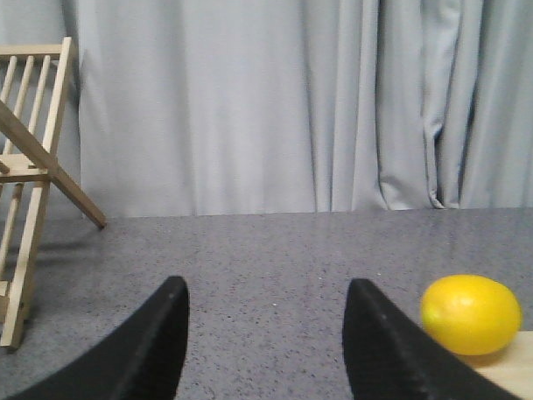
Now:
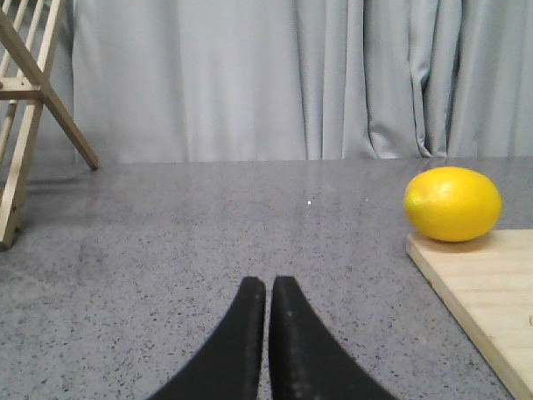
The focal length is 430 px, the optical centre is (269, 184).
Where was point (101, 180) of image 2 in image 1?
[109, 245]
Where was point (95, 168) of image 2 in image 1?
[102, 226]
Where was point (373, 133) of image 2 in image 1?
[384, 184]
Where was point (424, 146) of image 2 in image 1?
[436, 198]
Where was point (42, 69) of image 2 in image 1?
[48, 149]
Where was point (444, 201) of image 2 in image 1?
[463, 325]
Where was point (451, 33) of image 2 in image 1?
[464, 88]
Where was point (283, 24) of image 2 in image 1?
[291, 80]
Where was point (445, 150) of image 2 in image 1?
[458, 202]
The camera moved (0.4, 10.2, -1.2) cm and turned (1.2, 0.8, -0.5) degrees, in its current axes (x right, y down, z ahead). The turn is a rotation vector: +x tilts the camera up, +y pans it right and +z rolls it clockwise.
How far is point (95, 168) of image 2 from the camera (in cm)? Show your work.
Same point in image 1: (102, 226)
Lens distortion: small
With the camera's turn undone = (102, 226) rotated by (-1.2, -0.8, 0.5) degrees = (94, 234)
Parallax in y = 234 − 168 = 66 px
Pixels from centre = 234 − 184 = 50 px
Depth = (focal length × move down − pixels from centre × move ahead) ÷ parallax = (430 × 10.2 − 50 × (-1.2)) ÷ 66 = (4386 − (-60)) ÷ 66 = 4446 ÷ 66 = 67.4 cm
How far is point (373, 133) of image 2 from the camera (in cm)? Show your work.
Same point in image 1: (384, 184)
Lens distortion: small
With the camera's turn undone = (384, 184) rotated by (-1.2, -0.8, 0.5) degrees = (378, 194)
Parallax in y = 194 − 133 = 61 px
Pixels from centre = 194 − 184 = 10 px
Depth = (focal length × move down − pixels from centre × move ahead) ÷ parallax = (430 × 10.2 − 10 × (-1.2)) ÷ 61 = (4386 − (-12)) ÷ 61 = 4398 ÷ 61 = 72.1 cm
